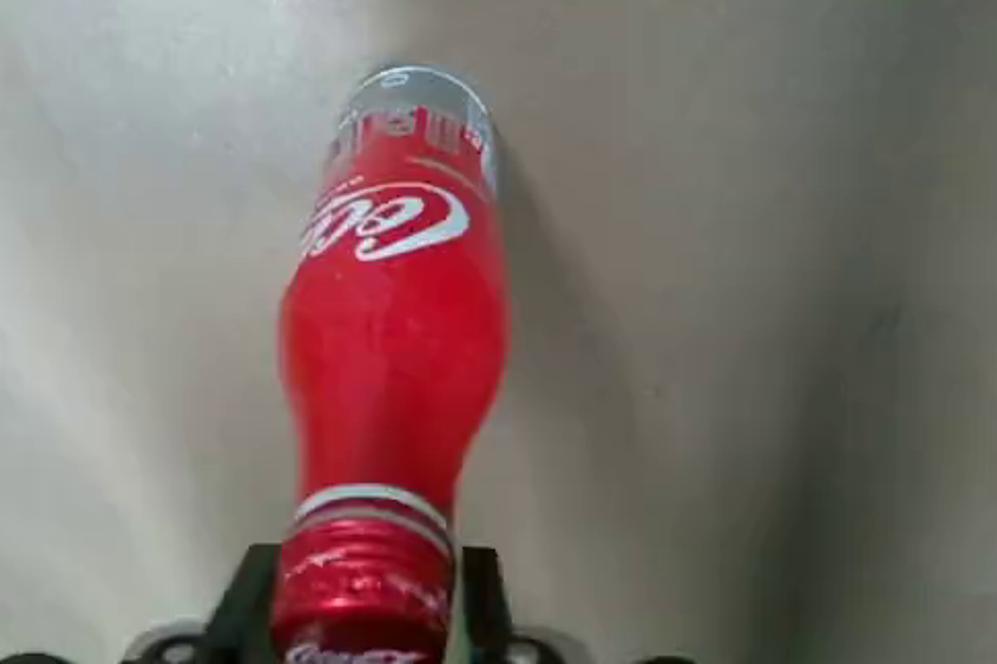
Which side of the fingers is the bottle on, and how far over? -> Right: 4 millimetres
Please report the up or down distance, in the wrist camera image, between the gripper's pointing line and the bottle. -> Up: 53 millimetres
